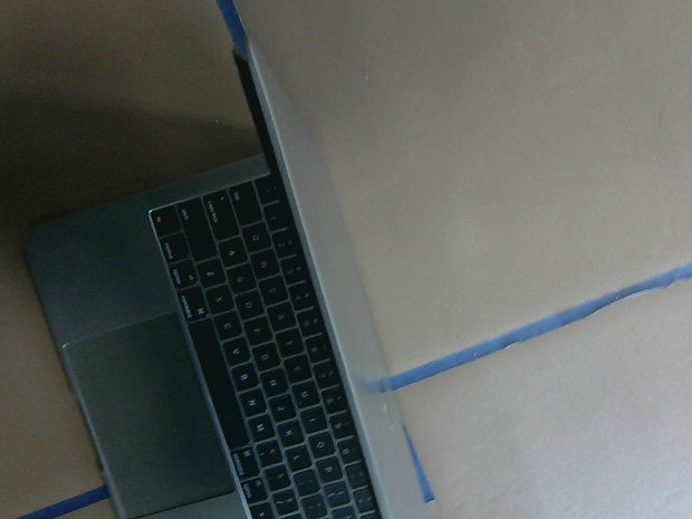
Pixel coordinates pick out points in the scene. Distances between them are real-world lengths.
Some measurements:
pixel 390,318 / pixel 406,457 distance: 9.3cm
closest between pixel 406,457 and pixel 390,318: Pixel 406,457
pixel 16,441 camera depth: 37.6cm
